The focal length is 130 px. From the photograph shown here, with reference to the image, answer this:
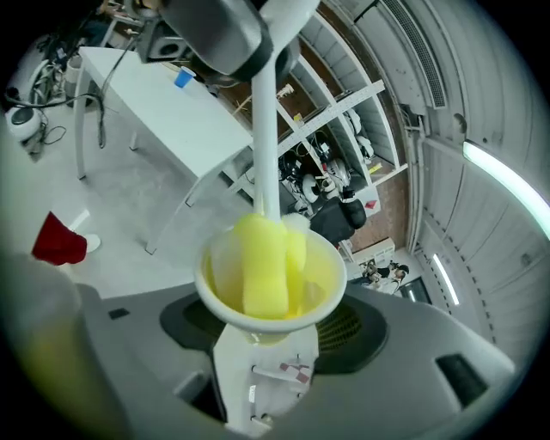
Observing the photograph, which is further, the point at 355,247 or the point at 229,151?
the point at 355,247

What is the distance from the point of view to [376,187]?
6.781ft

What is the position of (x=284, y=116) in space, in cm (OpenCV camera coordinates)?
(9.4, -89.7, 100.0)

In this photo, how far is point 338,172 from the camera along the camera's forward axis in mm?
1386

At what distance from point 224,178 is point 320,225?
1.29 m

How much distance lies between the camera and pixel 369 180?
1335 mm

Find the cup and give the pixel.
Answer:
(320, 271)

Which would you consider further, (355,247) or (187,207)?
(355,247)

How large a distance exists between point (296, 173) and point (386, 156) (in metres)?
1.25

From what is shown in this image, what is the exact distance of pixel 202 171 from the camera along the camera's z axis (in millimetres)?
280

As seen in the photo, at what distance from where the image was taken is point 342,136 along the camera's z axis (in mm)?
1296

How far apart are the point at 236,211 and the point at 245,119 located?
1.19m

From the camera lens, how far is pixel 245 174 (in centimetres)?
142.7

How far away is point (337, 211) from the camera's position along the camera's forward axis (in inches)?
46.51

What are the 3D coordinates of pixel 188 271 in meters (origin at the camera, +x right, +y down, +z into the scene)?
(-0.607, 0.401, 0.790)

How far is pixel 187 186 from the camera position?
307 millimetres

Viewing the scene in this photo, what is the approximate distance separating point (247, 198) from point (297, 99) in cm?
149.7
